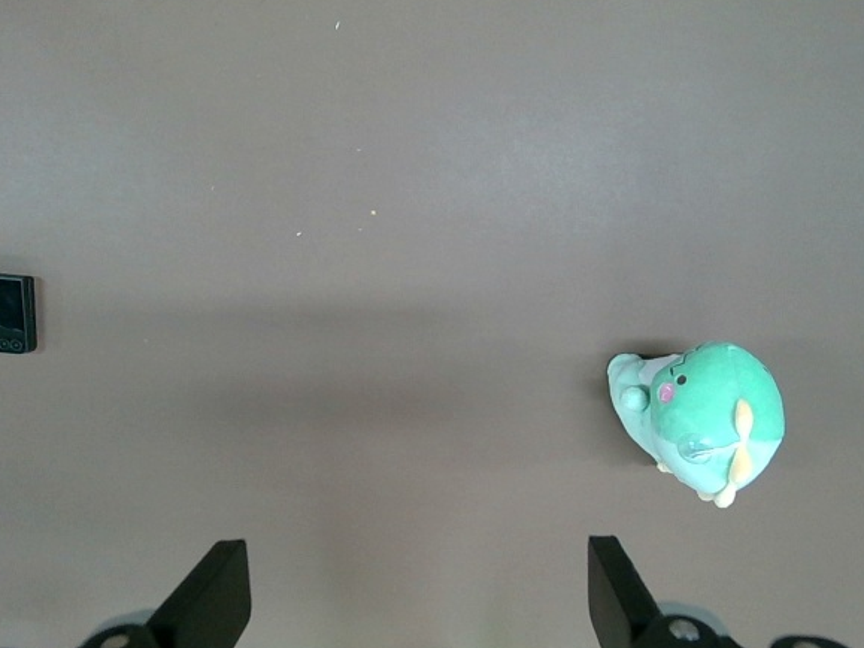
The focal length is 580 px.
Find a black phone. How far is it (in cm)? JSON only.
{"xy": [3, 294], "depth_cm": 59.8}
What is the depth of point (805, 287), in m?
0.591
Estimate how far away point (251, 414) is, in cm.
63.3
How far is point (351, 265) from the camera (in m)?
0.599
